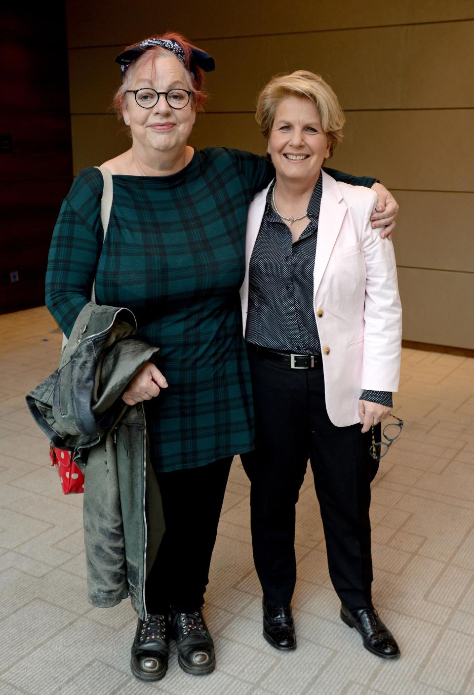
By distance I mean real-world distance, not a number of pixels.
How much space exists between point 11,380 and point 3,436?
99 cm

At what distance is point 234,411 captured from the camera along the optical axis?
1.98 metres

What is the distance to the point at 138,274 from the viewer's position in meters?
1.73

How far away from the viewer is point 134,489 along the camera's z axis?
1.79m

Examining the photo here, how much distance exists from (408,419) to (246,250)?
257 cm

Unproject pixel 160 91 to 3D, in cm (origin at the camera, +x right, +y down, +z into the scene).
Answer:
(-19, -65, 172)

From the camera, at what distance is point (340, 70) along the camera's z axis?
18.7 ft

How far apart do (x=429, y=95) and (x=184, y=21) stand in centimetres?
248

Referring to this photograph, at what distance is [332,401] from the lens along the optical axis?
6.38 feet

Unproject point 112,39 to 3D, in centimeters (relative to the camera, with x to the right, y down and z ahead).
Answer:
(-123, -304, 668)

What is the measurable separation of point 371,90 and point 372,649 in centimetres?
469

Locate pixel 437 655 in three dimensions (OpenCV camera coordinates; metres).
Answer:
(0.63, 0.97, 2.13)

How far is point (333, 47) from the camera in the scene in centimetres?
570

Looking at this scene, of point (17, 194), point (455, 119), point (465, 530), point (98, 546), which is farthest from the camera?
point (17, 194)

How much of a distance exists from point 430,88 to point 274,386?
4.24 m

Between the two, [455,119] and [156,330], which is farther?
[455,119]

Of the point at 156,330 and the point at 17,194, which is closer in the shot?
the point at 156,330

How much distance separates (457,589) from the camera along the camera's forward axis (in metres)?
2.48

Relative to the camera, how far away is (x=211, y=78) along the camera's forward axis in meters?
6.27

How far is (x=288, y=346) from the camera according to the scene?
195 cm

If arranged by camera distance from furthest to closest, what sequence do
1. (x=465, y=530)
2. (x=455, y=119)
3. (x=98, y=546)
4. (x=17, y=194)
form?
(x=17, y=194) > (x=455, y=119) > (x=465, y=530) > (x=98, y=546)

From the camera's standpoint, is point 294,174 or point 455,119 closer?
point 294,174

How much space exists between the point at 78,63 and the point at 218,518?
19.8 feet
